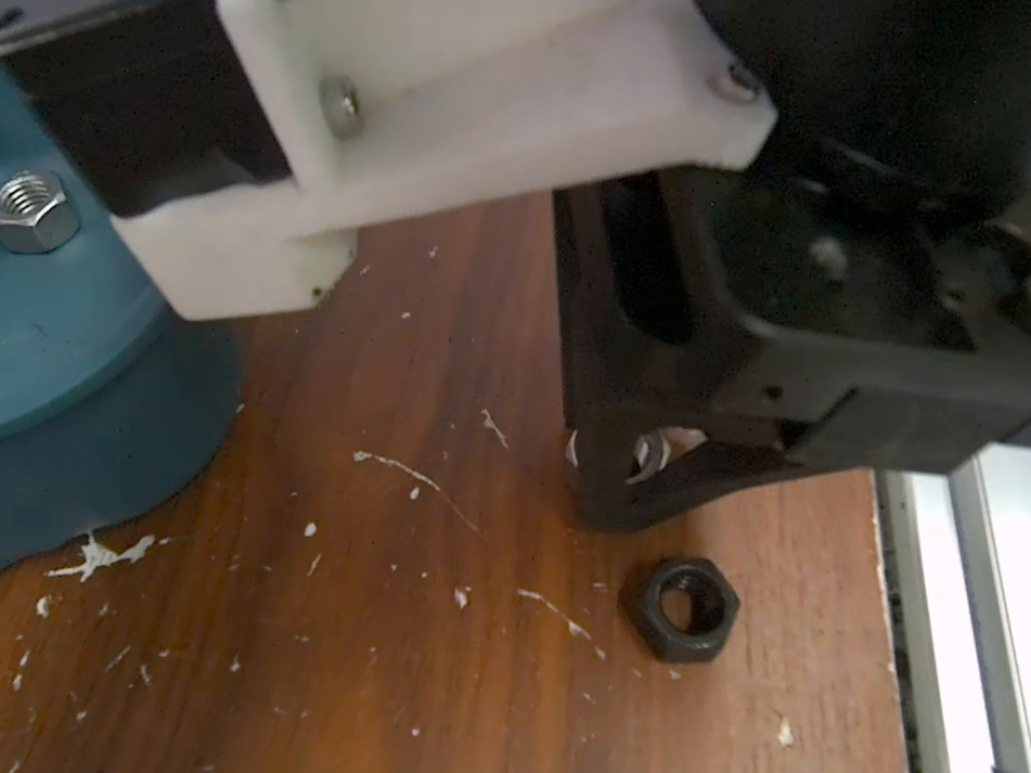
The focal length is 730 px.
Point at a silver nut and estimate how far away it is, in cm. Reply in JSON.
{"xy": [36, 223], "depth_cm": 23.1}
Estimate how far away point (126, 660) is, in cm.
17.8
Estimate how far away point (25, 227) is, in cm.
23.0
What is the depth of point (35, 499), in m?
0.162
